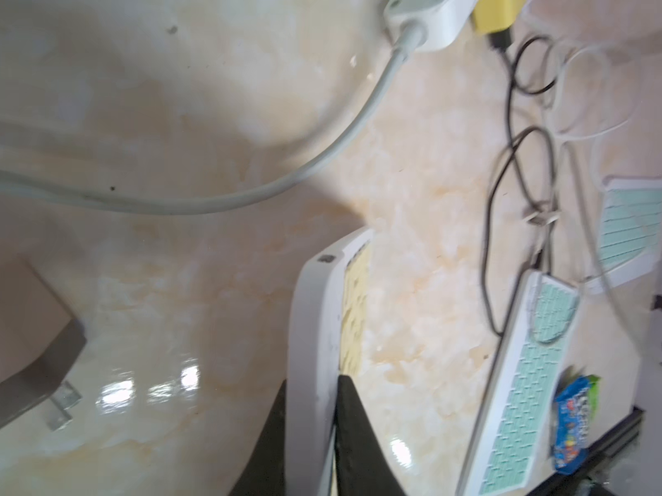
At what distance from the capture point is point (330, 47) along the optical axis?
0.161 metres

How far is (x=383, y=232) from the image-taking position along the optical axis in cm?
20.5

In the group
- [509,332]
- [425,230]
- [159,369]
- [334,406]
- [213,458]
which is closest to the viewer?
[334,406]

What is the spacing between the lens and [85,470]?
0.130 meters

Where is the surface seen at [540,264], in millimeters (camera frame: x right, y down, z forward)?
(225, 16, 316)

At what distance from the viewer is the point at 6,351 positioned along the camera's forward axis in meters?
0.081

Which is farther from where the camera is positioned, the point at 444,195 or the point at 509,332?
the point at 509,332

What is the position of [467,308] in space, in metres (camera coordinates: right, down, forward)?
(0.127, 0.053, 0.273)

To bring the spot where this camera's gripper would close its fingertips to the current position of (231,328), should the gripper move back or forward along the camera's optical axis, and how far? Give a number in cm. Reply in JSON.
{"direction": "forward", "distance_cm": 5.9}

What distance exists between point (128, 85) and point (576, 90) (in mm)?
423

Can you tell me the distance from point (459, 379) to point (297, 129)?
0.264 metres

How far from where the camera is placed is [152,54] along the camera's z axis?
0.118 meters

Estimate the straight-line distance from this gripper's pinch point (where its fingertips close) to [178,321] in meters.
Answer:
0.087

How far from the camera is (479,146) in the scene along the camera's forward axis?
24.6 centimetres

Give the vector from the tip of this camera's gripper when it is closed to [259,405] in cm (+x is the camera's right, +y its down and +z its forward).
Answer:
(-3.9, 4.4, 7.5)

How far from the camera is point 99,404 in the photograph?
0.129m

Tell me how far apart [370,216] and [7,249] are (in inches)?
7.27

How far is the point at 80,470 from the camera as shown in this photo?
129mm

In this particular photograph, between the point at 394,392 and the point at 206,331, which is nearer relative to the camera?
the point at 206,331

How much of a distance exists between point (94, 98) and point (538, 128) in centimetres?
36.0

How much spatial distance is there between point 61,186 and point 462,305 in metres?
0.293

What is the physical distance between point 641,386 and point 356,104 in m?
0.893

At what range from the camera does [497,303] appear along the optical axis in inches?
11.75

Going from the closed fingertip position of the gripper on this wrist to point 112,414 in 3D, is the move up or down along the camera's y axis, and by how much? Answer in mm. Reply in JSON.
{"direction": "down", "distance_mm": 30}

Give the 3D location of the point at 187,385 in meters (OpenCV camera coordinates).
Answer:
(-0.078, 0.070, 0.148)

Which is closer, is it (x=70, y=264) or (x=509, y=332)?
(x=70, y=264)

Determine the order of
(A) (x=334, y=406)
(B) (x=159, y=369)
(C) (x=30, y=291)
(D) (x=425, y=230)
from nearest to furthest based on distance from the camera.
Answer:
(A) (x=334, y=406)
(C) (x=30, y=291)
(B) (x=159, y=369)
(D) (x=425, y=230)
